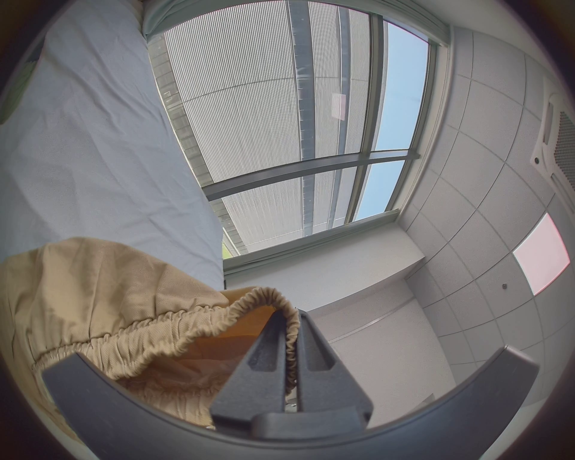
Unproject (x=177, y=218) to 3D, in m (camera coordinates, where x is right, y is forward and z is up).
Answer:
(-0.560, 0.687, 0.063)

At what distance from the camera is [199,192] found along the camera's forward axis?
1060 mm

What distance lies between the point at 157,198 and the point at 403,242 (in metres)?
2.920

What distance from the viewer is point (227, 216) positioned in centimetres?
149.2

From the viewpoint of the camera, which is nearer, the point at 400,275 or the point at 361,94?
the point at 361,94

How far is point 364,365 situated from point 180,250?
109.05 inches

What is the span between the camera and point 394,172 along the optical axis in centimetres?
183.5

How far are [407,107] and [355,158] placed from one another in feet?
3.135

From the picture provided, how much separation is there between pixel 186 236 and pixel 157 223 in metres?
0.232

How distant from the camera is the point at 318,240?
6.644 feet

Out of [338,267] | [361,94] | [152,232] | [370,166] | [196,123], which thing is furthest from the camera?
[338,267]

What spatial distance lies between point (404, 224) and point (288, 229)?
2.000 metres

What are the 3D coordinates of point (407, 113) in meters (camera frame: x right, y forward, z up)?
(1.379, 1.229, 1.354)

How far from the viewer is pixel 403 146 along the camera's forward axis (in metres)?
1.589

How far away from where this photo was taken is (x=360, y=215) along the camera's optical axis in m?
2.257

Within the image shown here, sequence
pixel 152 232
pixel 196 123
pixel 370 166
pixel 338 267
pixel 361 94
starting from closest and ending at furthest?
pixel 152 232, pixel 196 123, pixel 361 94, pixel 370 166, pixel 338 267

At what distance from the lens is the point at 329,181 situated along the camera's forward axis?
5.222 ft

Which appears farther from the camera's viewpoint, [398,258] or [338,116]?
[398,258]

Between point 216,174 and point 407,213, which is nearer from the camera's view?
point 216,174

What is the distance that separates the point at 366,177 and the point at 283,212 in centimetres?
110.1

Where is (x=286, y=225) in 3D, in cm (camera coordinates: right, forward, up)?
(-1.6, 186.3, 6.3)

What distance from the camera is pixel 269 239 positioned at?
6.368 ft

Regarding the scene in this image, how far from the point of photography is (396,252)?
80.09 inches
